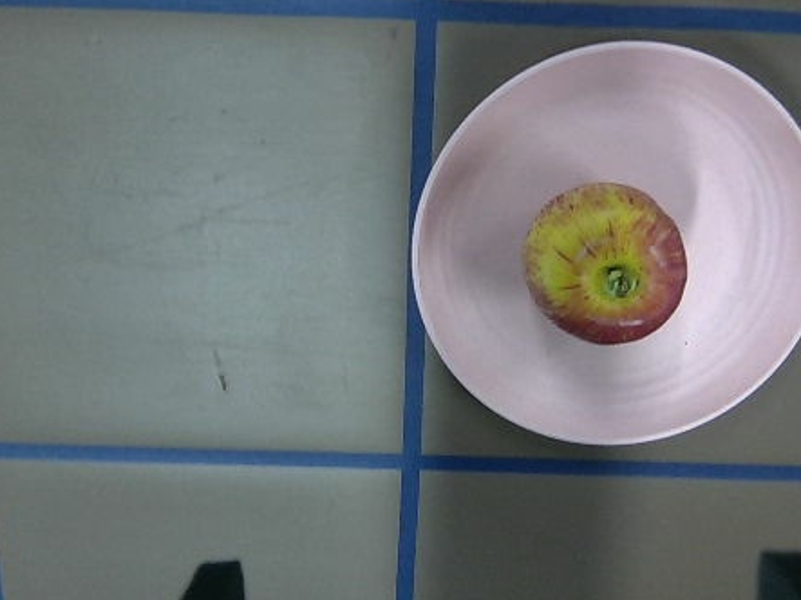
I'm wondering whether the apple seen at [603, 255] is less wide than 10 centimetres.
Yep

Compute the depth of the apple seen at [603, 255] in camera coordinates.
Around 35.3 centimetres

